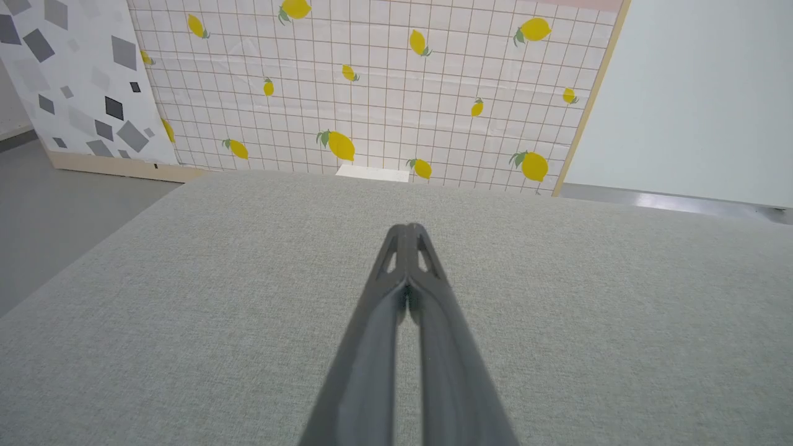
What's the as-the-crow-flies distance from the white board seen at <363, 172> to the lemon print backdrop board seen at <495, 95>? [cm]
43 cm
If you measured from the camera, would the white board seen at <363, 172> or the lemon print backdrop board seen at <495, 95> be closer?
the lemon print backdrop board
